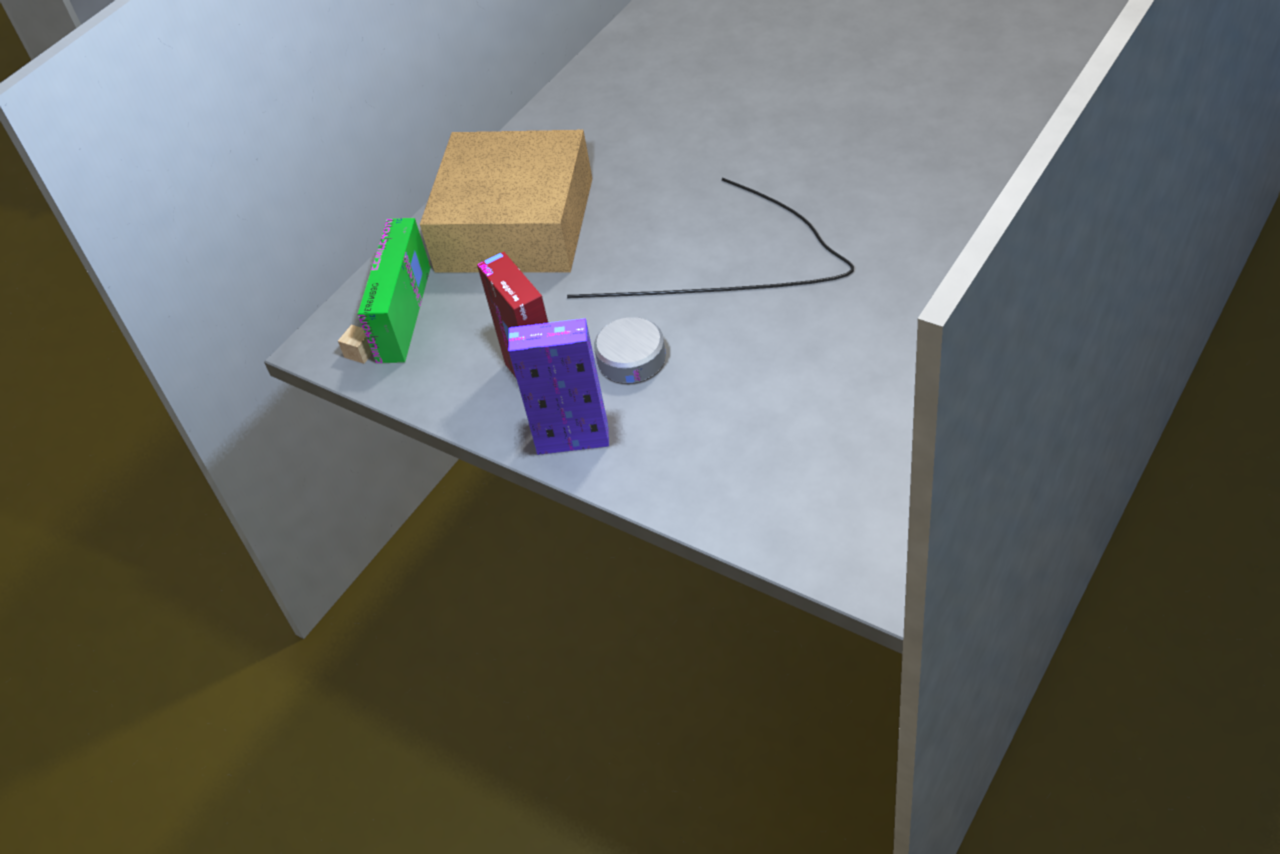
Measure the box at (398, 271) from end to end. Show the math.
True size ≈ 19.5 cm
Edge pixels: (375, 360), (413, 218)
Size in pixels = √((413 - 375)² + (360 - 218)²) = 147 px
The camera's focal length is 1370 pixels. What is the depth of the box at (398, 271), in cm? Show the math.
Depth = focal length · true size / size in pixels = 1370 · 19.5 / 147 = 181.7 cm
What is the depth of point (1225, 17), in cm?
160.5
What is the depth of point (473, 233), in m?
1.761
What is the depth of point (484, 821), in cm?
223.0
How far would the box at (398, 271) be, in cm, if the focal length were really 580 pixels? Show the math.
Depth = focal length · true size / size in pixels = 580 · 19.5 / 147 = 76.9 cm
